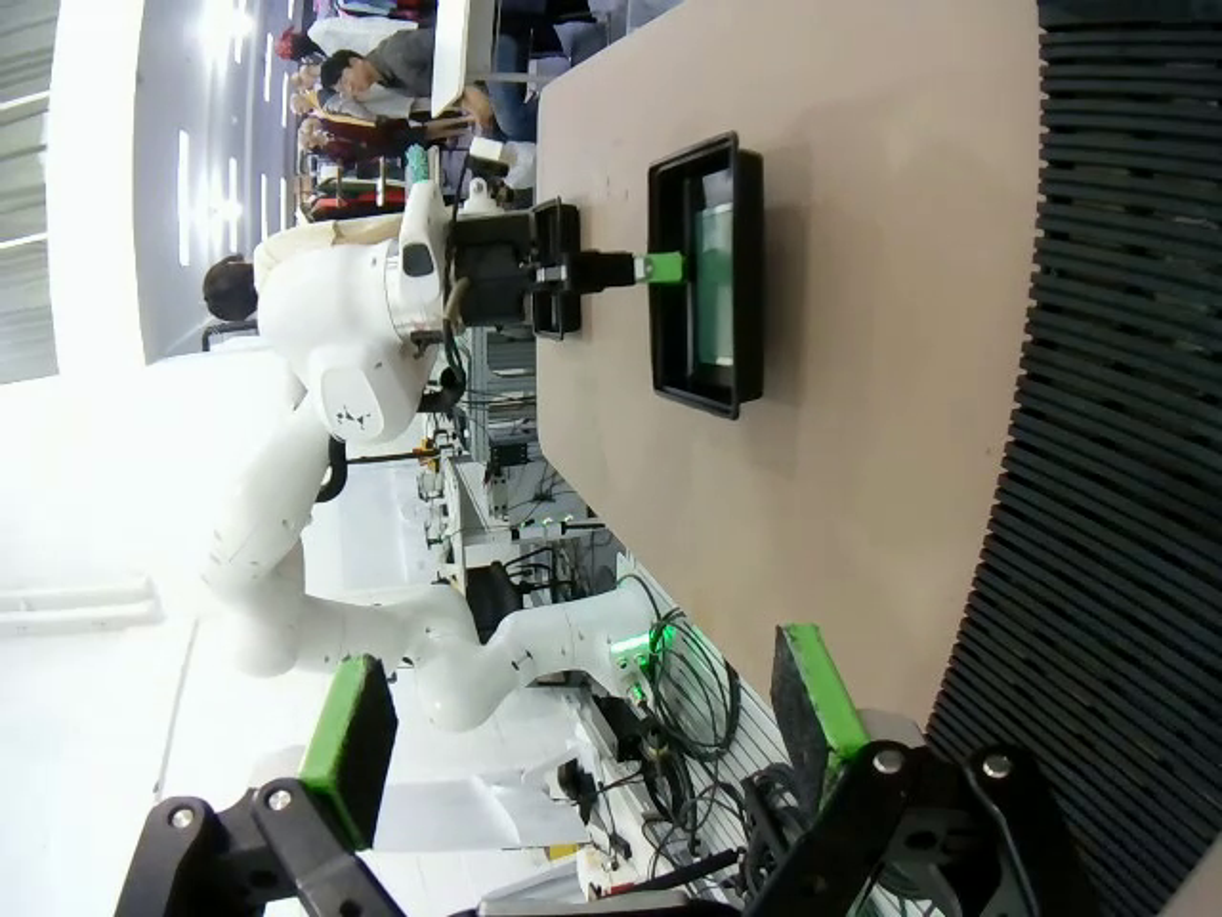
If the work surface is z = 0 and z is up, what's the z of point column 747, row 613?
Its height is 0mm.
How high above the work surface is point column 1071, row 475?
It's 23mm up.
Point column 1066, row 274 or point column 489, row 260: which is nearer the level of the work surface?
Point column 1066, row 274 is lower.
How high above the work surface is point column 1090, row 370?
It's 23mm up.
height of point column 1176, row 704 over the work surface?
Its height is 24mm.
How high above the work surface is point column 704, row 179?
It's 25mm up.
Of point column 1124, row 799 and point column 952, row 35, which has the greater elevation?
Point column 1124, row 799 is higher.
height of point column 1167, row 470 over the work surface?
Its height is 21mm.
